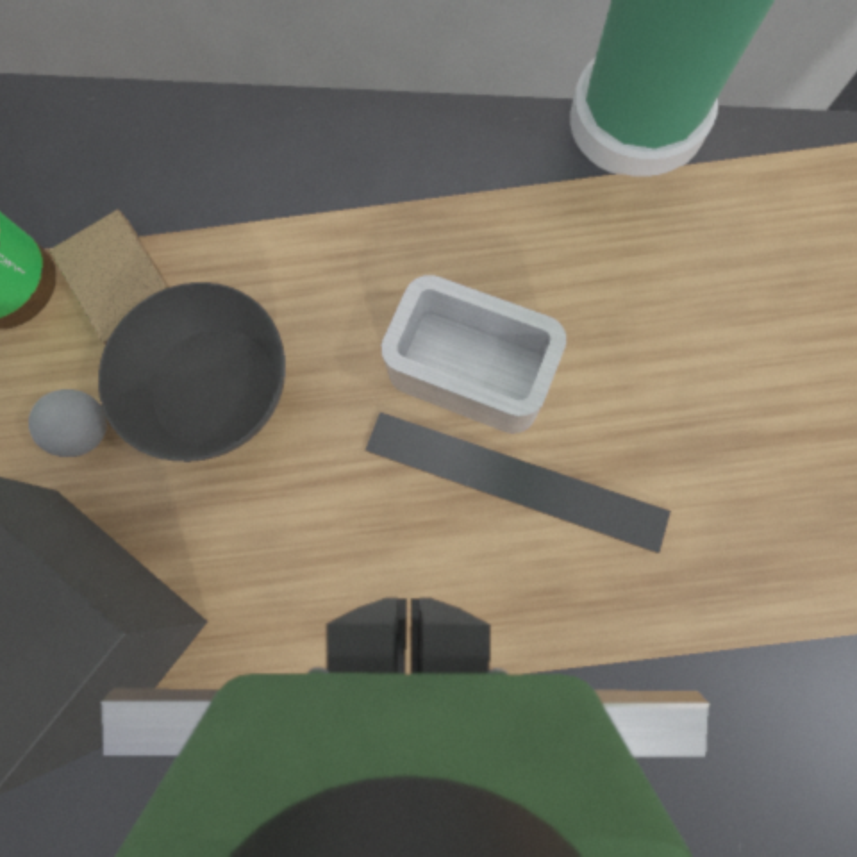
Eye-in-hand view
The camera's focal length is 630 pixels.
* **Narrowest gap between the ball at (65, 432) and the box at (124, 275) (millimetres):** 33 mm
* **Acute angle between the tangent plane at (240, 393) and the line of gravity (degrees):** 90°
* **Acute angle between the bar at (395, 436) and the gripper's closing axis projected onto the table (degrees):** 20°
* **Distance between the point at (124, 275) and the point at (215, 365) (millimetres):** 83 mm
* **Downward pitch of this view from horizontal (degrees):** 76°
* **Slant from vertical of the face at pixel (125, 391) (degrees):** 23°
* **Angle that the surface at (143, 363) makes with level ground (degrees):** 62°
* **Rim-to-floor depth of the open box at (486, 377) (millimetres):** 33 mm
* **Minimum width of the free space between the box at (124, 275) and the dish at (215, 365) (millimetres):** 15 mm
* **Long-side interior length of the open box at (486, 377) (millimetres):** 77 mm
